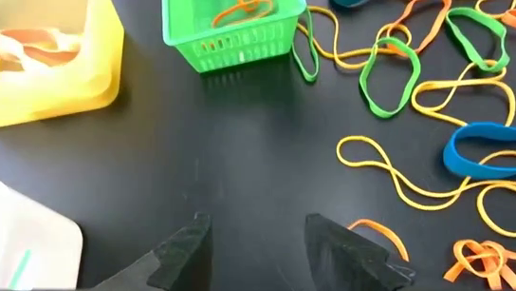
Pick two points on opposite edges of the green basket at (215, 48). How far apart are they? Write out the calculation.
Real size ≈ 10.7 cm
Edge pixels: (163, 35), (293, 35)
Size in pixels = 293 - 163 = 130 px
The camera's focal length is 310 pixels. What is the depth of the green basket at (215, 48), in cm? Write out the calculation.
Depth = focal length * real size / size in pixels = 310 * 10.7 / 130 = 25.5 cm
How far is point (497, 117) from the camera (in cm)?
22.7
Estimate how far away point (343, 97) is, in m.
0.258
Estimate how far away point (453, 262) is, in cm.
19.9
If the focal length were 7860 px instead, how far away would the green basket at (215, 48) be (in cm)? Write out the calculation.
Depth = focal length * real size / size in pixels = 7860 * 10.7 / 130 = 646.9 cm
